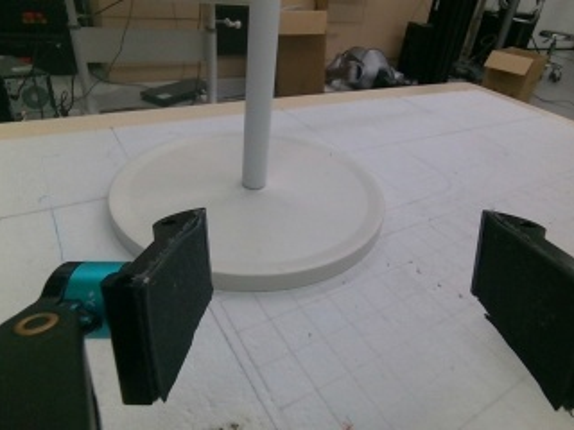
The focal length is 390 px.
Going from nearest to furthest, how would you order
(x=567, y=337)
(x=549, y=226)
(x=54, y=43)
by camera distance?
1. (x=567, y=337)
2. (x=549, y=226)
3. (x=54, y=43)

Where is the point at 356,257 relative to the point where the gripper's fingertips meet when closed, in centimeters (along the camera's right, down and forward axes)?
(3.2, 2.1, 14.8)

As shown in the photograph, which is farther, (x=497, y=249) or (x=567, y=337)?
(x=497, y=249)

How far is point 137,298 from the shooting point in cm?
6.7

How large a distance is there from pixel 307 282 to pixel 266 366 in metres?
0.063

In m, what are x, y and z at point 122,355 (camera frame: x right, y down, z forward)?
(-0.029, 0.025, 0.070)

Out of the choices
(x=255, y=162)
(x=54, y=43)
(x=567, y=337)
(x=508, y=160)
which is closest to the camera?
(x=567, y=337)

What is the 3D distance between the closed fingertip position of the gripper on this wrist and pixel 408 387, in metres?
0.119

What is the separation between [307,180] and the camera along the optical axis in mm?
330

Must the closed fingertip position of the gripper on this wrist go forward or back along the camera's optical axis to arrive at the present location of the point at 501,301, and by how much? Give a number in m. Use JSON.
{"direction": "back", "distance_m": 0.020}

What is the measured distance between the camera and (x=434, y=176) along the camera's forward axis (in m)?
0.380

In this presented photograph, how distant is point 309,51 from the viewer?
224.3 centimetres

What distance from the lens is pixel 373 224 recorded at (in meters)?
0.284

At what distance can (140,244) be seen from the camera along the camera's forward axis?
24.8cm

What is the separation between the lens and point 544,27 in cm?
354.9

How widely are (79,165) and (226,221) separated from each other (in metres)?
0.159

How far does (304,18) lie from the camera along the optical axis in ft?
6.839

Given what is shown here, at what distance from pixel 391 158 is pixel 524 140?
8.35 inches

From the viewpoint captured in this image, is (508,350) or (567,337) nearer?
(567,337)

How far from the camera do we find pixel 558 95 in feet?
10.112

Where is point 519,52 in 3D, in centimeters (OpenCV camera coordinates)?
(161.7, -113.1, 261.9)

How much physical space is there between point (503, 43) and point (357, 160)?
3666 millimetres

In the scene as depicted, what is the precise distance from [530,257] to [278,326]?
0.507ft

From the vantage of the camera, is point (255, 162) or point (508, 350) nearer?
point (508, 350)

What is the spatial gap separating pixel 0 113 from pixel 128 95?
923 mm

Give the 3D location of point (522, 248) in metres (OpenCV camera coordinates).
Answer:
(0.053, 0.007, 0.084)

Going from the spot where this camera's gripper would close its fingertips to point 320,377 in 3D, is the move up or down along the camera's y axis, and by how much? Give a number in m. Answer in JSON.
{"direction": "down", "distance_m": 0.073}
